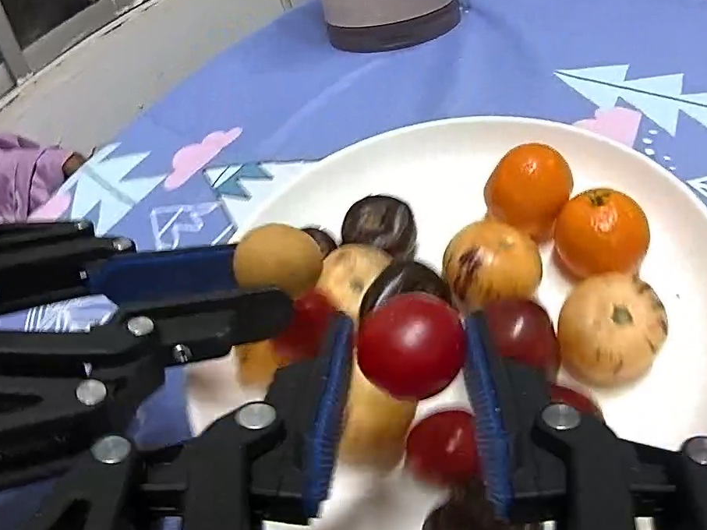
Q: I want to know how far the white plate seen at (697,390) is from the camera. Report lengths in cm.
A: 15.9 cm
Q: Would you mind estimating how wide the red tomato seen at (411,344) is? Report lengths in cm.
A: 2.6 cm
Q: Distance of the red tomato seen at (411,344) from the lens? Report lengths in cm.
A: 10.7 cm
